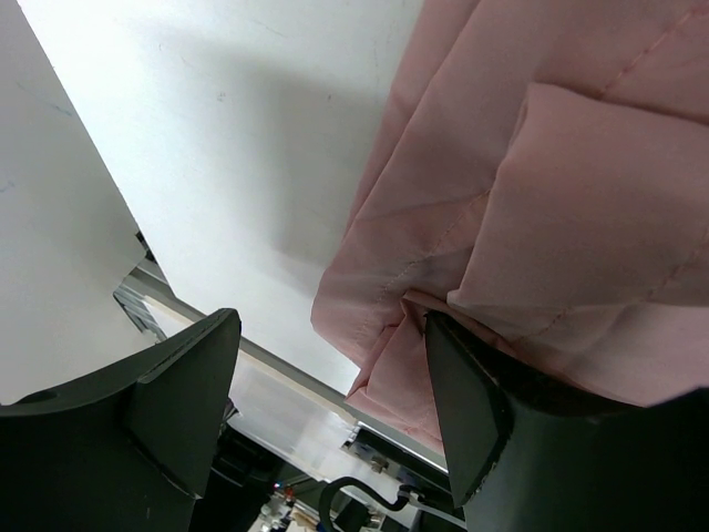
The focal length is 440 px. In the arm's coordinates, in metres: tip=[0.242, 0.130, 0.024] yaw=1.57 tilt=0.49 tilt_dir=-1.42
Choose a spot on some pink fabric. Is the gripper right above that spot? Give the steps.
Pink fabric: pixel (533, 198)
Spot straight below the gripper: (339, 304)
Offset right in the picture ~ 0.043 m
Offset up in the picture ~ 0.075 m
Picture right, in the arm's axes = (cos(yaw), sin(yaw)) = (cos(1.57), sin(1.57)) = (0.001, 1.000)
Picture up, in the arm's axes = (-sin(yaw), cos(yaw)) = (-1.000, 0.001)
Move = offset right * picture right + offset up * picture up = 0.043 * (0.001, 1.000) + 0.075 * (-1.000, 0.001) = (-0.075, 0.043) m
New position = tip + move = (0.242, 0.130) + (-0.075, 0.043) = (0.167, 0.173) m
Length of the move = sqrt((-0.075)**2 + 0.043**2) = 0.086 m
Lined up (within 0.02 m)? 0.086 >= 0.02, so no
